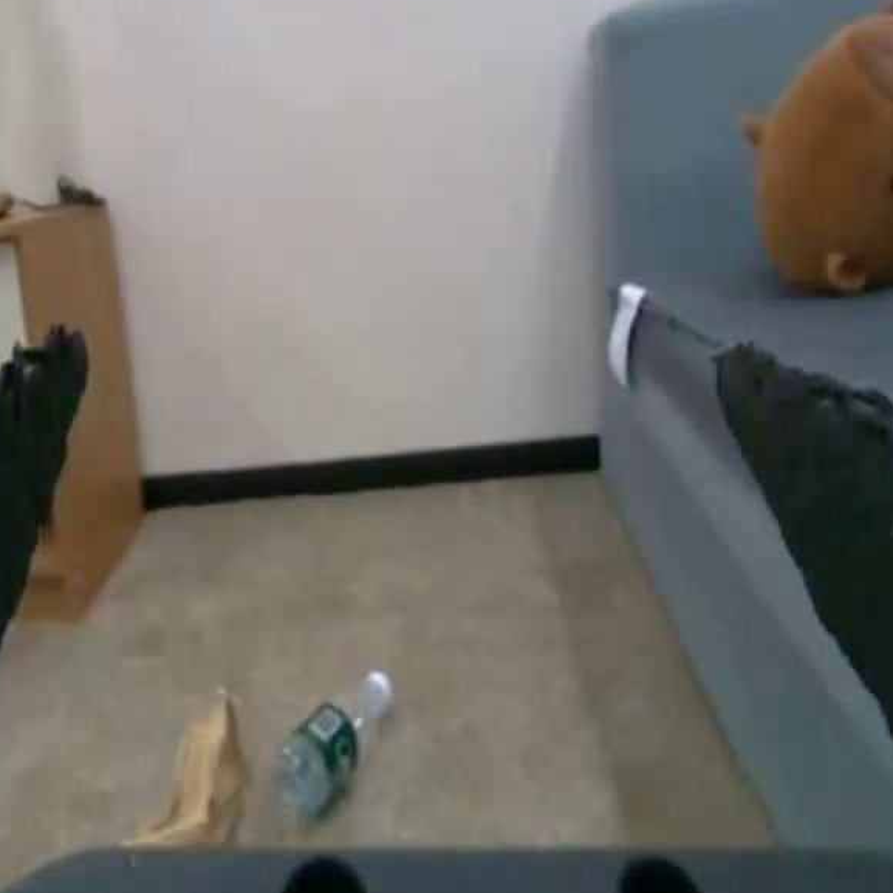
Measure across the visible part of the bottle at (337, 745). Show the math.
Physical size ≈ 6.9 cm
Edge pixels: (298, 726), (360, 757)
Size in pixels = √((360 - 298)² + (757 - 726)²) = 69 px
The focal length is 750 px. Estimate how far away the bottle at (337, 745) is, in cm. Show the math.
Distance = focal length × physical size / size in pixels = 750 × 6.9 / 69 = 75.0 cm
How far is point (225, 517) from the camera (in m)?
1.361
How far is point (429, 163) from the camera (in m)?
1.278
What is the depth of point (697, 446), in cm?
71.1
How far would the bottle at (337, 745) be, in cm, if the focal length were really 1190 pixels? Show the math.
Distance = focal length × physical size / size in pixels = 1190 × 6.9 / 69 = 119.0 cm
